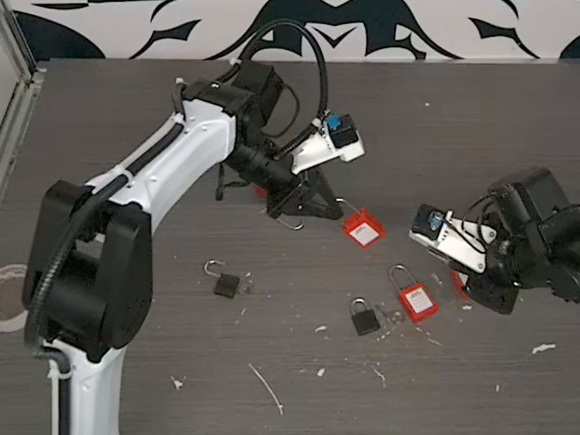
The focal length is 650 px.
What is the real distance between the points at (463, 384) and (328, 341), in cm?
18.9
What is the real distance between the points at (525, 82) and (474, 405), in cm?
65.4
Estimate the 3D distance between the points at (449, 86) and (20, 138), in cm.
80.1
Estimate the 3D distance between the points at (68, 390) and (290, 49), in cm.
82.4
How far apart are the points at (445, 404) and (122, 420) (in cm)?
41.9
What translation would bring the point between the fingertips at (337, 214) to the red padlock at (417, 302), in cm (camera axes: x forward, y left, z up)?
5.4, -11.5, -13.2
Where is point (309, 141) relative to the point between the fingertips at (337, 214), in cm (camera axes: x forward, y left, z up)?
-7.0, 3.8, 9.8
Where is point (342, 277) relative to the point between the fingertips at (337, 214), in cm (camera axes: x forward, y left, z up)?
9.9, -1.1, -10.7
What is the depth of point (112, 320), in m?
0.53
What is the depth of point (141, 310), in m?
0.58
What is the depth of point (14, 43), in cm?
121.1
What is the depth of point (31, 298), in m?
0.54
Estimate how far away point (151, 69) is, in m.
1.26
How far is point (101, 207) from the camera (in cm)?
55.2
